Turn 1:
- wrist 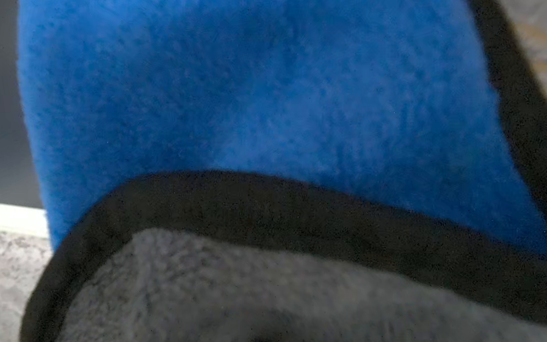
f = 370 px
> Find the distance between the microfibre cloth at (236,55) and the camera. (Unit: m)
0.076 metres.
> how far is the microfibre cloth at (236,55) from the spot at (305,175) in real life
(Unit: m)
0.026 metres.
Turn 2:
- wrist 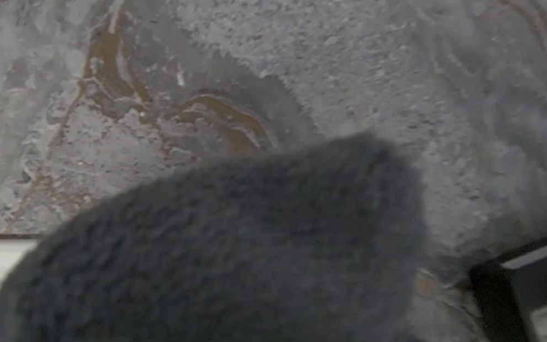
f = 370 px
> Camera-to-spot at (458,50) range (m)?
0.169 metres.
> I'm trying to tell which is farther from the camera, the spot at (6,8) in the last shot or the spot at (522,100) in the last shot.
The spot at (522,100) in the last shot.
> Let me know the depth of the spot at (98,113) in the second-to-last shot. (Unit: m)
0.074 metres.
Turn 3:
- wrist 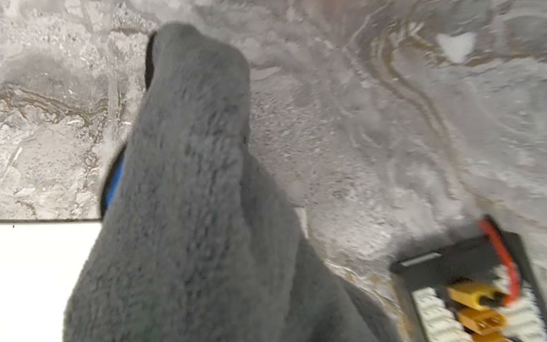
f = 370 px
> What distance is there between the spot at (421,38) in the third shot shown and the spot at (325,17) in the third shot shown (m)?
0.060 metres.
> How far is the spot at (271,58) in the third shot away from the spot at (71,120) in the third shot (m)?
0.143 metres.
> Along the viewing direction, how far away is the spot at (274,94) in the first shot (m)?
0.076 metres.
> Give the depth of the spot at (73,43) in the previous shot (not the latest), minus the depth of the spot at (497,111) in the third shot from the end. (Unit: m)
0.054 metres.
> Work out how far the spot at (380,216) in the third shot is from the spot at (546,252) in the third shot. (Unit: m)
0.096 metres.
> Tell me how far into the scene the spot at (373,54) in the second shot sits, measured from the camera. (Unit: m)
0.160 metres.
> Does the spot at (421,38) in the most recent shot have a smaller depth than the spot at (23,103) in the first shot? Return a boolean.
False
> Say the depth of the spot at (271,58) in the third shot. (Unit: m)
0.253 metres.
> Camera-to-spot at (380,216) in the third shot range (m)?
0.245 metres.
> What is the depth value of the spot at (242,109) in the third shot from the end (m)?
0.077 metres.
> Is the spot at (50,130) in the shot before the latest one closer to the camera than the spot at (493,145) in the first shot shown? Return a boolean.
False
